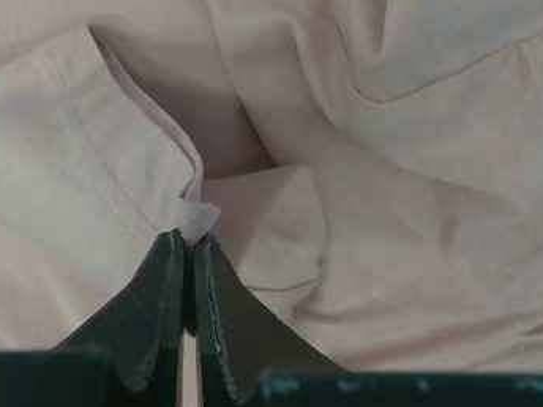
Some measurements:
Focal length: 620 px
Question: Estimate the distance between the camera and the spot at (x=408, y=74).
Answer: 0.218 m

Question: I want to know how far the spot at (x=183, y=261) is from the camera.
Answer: 0.126 m

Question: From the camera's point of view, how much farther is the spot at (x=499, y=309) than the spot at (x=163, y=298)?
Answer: 0.162 m

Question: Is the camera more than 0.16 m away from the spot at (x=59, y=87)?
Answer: yes

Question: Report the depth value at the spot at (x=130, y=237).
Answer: 0.215 m

